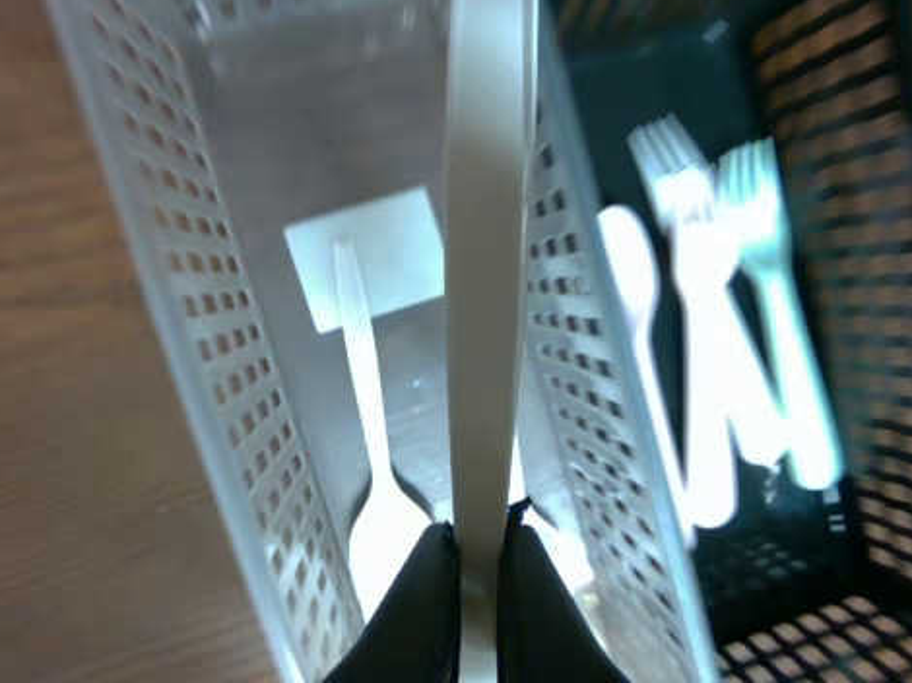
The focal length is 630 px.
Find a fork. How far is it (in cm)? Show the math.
Pixel: (751, 204)
Endpoints: (740, 148), (816, 489)
Size in the image = √((816 − 740)² + (489 − 148)²) = 349 px
Actual size ≈ 15.6 cm
Depth = focal length × actual size ÷ size in the image = 630 × 15.6 ÷ 349 = 28.2 cm
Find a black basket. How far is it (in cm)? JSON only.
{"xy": [868, 583], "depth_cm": 28.9}
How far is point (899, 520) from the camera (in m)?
0.263
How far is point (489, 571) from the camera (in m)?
0.088
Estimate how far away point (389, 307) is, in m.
0.263
